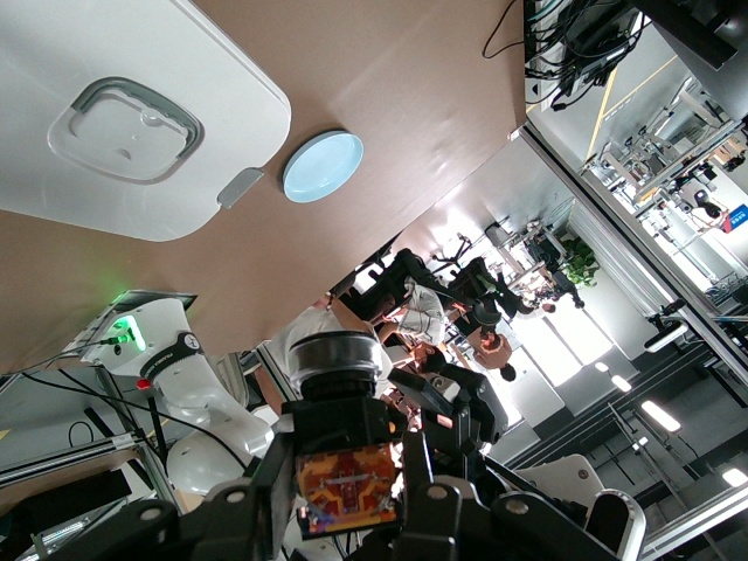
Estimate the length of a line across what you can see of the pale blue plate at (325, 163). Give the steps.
Physical size ≈ 18.1 cm
Opposite edges: (289, 198), (353, 134)
Size in the image = sqrt((353 - 289)^2 + (198 - 134)^2) = 91 px
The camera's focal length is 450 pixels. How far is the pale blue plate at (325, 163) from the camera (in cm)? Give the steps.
Distance = focal length * physical size / size in the image = 450 * 18.1 / 91 = 89.5 cm
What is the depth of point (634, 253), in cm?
130.4
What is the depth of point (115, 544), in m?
0.096
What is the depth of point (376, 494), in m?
0.142
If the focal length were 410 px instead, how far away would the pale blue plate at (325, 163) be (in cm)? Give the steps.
Distance = focal length * physical size / size in the image = 410 * 18.1 / 91 = 81.5 cm
